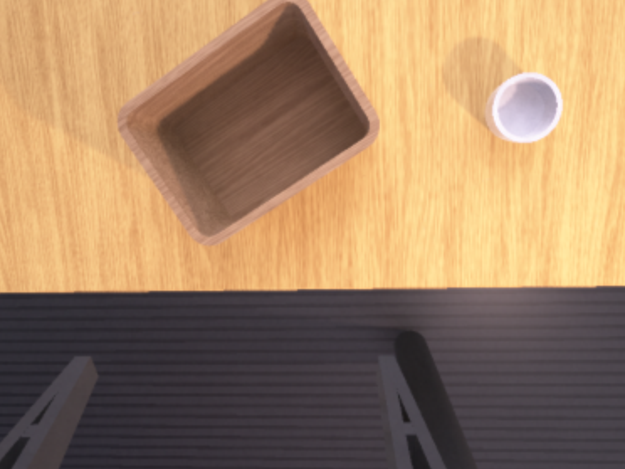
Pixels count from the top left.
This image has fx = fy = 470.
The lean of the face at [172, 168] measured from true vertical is 0 deg.
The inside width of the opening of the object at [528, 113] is 5.0cm.
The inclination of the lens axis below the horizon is 80 deg.
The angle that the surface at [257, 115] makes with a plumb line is 90 deg.
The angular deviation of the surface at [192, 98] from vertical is 0 deg.
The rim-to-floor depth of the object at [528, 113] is 2.5cm.
